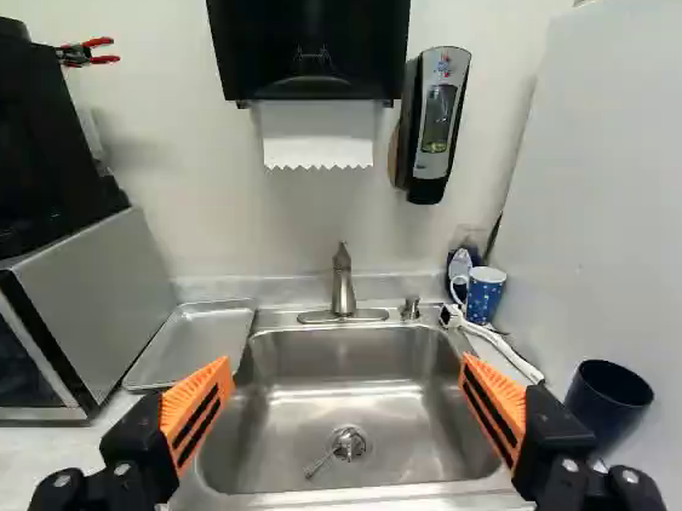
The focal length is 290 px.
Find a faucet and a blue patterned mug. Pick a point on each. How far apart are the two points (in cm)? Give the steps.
Faucet: at (347, 302), depth ≈ 77.1 cm
Blue patterned mug: at (486, 280), depth ≈ 71.3 cm
Gap in the image plane ≈ 34.8 cm
Depth gap = 77.1 - 71.3 = 5.8 cm
Total distance = √(gap in the image plane² + depth gap²) = √(34.8² + 5.8²) = 35.3 cm
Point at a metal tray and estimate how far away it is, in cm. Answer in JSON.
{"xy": [201, 332], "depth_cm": 79.1}
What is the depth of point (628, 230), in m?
0.419
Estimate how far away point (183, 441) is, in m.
0.128
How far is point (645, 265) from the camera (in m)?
0.397
